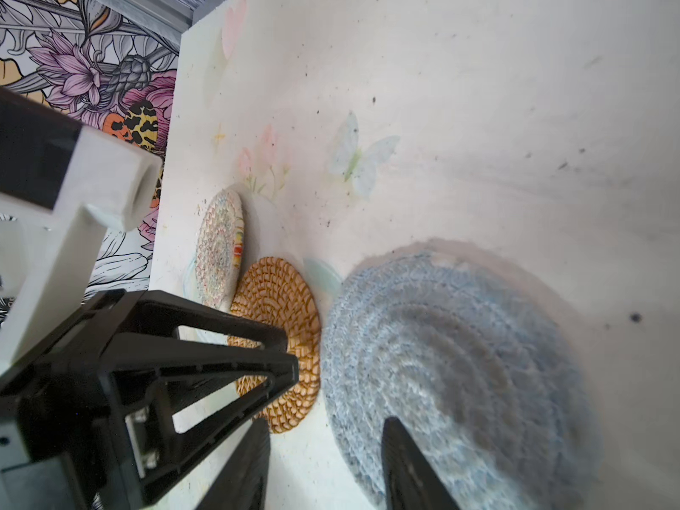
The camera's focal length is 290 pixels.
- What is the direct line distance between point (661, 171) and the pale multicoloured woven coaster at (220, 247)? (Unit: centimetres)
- 24.7 centimetres
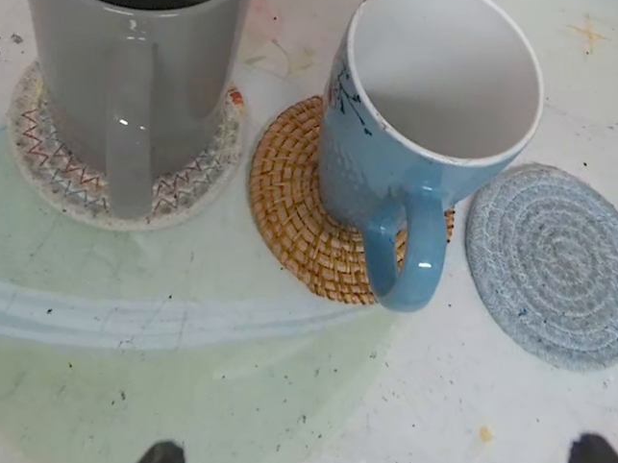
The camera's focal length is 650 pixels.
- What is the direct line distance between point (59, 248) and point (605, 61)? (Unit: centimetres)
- 35.1 centimetres
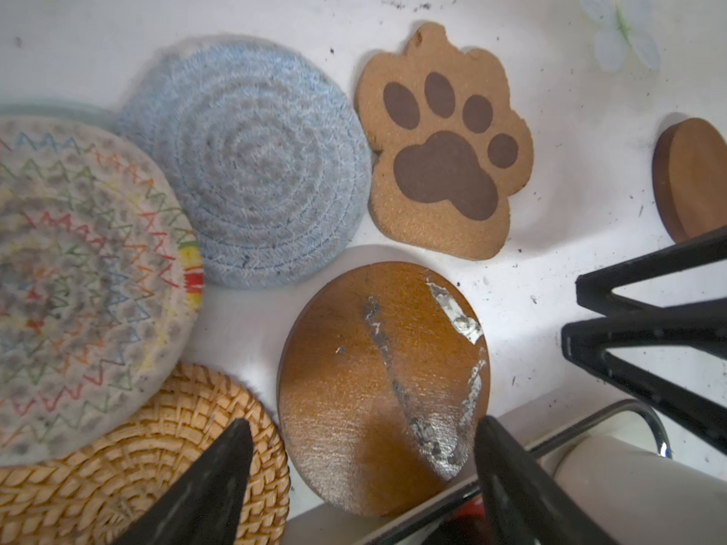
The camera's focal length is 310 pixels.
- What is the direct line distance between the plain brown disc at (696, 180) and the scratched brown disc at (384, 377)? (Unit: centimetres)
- 30.6 centimetres
